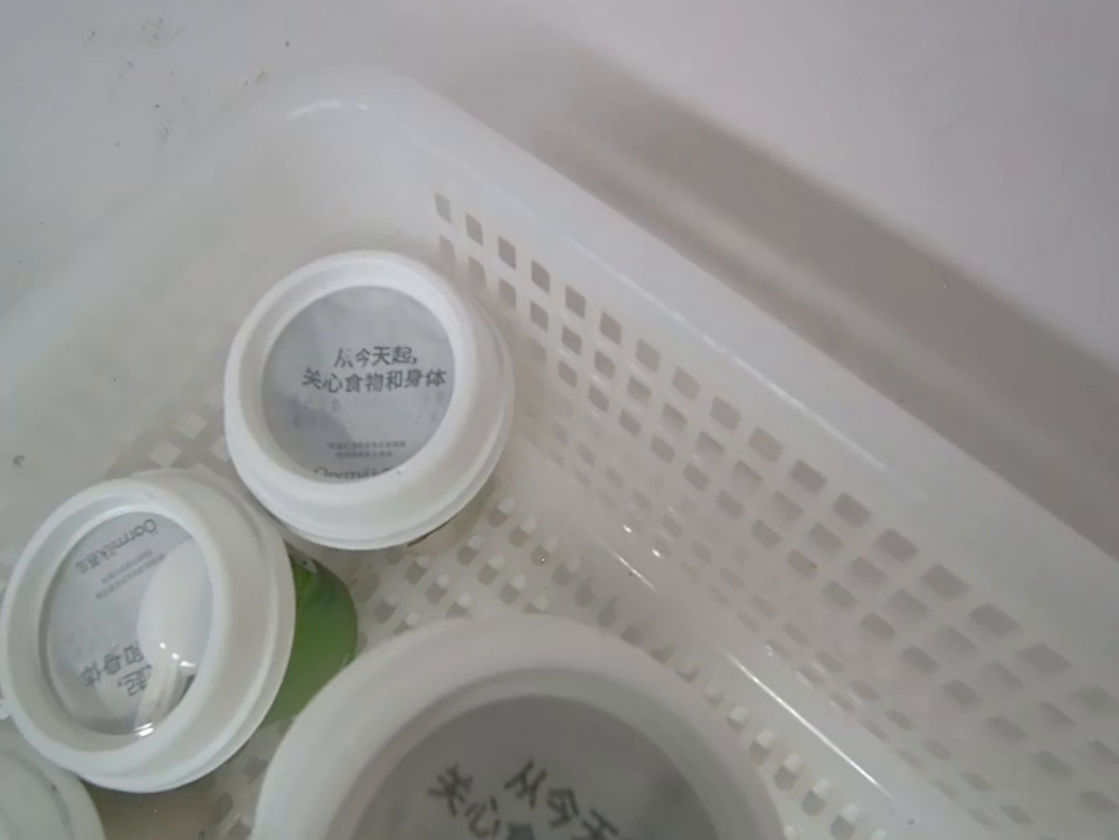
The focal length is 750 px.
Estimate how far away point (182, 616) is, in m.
0.179
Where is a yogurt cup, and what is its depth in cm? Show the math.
Position in the image: (369, 371)
Edges: (262, 298), (468, 504)
Size in the image = √((468 - 262)² + (504 - 298)²) = 291 px
Real size ≈ 7.0 cm
Depth = focal length × real size / size in the image = 750 × 7.0 / 291 = 18.0 cm
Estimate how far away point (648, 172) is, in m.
0.284
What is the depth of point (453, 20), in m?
0.315
